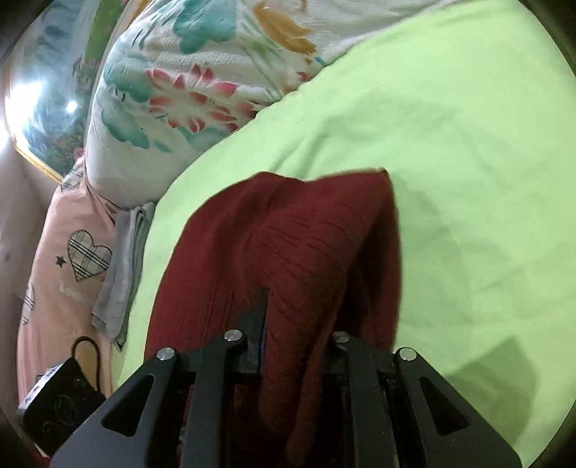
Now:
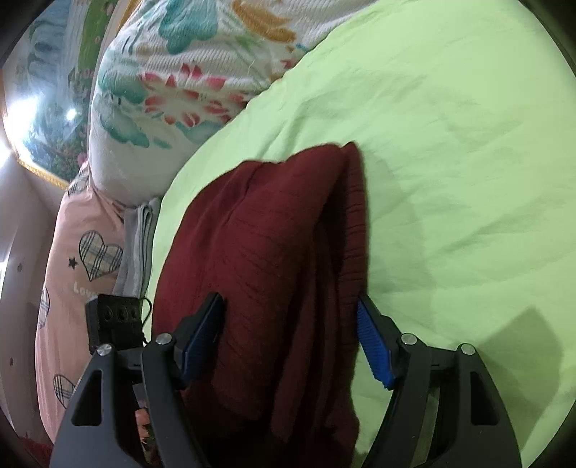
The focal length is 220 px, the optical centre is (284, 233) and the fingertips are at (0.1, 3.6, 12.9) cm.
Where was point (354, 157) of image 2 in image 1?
[386, 186]
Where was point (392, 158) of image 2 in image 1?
[425, 191]
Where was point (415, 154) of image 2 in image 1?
[448, 190]
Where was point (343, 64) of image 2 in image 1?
[370, 84]
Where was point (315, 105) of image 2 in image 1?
[340, 124]
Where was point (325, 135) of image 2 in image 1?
[349, 158]
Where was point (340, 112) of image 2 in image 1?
[367, 135]
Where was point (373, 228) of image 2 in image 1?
[405, 263]
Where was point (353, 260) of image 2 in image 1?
[388, 294]
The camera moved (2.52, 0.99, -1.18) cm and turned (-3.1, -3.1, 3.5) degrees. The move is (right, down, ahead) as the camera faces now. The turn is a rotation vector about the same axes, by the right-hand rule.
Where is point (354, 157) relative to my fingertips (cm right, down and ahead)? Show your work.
Match in image 1: (386, 186)
Lens distortion: too large to triangulate
Depth ≈ 14.0 cm
Right of the camera ≈ 4.8 cm
Down from the camera ≈ -5.3 cm
Offset = (right, down, depth) - fingertips = (4.8, -5.3, 14.0) - (0.1, 3.6, 12.9) = (4.7, -8.9, 1.1) cm
Between the fingers? no
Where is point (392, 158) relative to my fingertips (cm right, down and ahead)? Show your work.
Match in image 1: (425, 191)
Lens distortion: too large to triangulate
Depth ≈ 12.3 cm
Right of the camera ≈ 7.0 cm
Down from the camera ≈ -4.8 cm
Offset = (right, down, depth) - fingertips = (7.0, -4.8, 12.3) - (0.1, 3.6, 12.9) = (6.9, -8.4, -0.6) cm
Between the fingers? no
